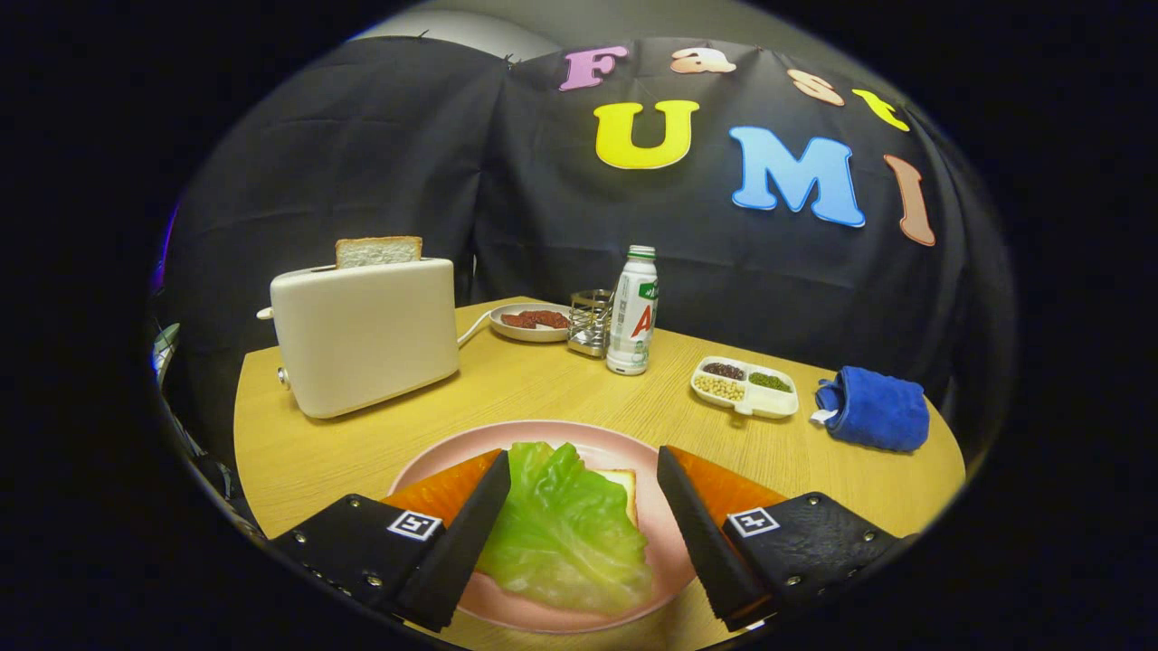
From where this photo was taken, how far away is the green leaf, in cm? Answer in JSON. -> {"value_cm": 12.2}
The cream toaster and the metal holder: which one is nearer to the camera? Answer in JSON. -> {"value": "cream toaster"}
How wide is the white bottle from the gripper's point of view, in cm? Answer in JSON. -> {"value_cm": 6.0}
Identify whichever of the round wooden table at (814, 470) and the white bottle lies farther from the camera. Answer in JSON. -> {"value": "white bottle"}
What's the distance to the pink plate from the camera position, in cm? Answer in JSON. -> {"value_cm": 23.9}
